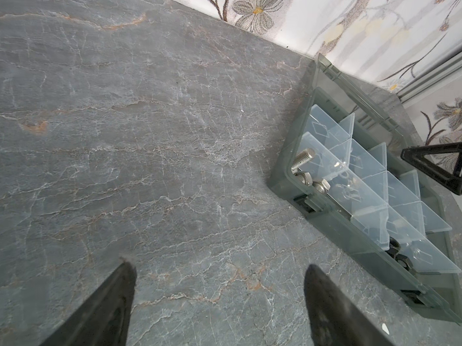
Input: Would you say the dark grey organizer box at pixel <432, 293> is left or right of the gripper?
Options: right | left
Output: right
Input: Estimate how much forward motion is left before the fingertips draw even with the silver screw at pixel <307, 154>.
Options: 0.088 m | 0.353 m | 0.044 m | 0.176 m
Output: 0.176 m
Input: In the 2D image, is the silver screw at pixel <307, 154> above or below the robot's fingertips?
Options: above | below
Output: above
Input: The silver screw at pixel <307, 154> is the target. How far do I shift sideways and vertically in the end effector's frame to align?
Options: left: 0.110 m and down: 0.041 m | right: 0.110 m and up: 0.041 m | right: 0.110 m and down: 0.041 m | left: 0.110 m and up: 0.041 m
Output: right: 0.110 m and down: 0.041 m
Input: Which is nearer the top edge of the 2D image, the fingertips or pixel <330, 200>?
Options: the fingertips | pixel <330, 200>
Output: pixel <330, 200>
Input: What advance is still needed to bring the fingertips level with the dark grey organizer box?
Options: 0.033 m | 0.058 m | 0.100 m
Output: 0.100 m
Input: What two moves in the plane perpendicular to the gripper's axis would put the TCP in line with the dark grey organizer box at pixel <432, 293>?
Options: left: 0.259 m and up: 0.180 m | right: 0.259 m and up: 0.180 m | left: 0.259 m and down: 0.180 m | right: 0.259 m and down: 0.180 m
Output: right: 0.259 m and down: 0.180 m
